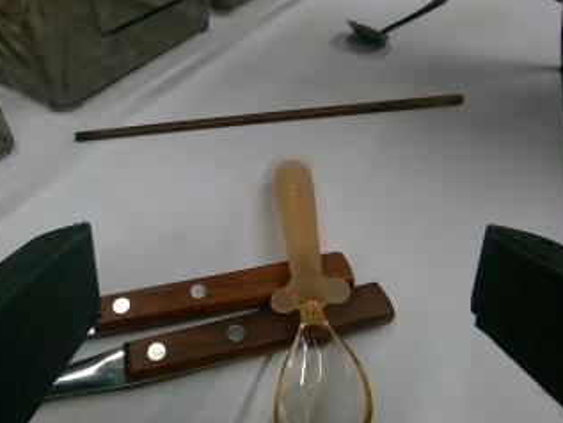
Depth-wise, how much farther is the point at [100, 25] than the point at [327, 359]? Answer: about 7.8 cm
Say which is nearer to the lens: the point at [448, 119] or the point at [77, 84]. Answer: the point at [77, 84]
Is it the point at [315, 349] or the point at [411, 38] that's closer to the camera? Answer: the point at [315, 349]
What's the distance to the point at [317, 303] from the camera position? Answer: about 13.2 cm
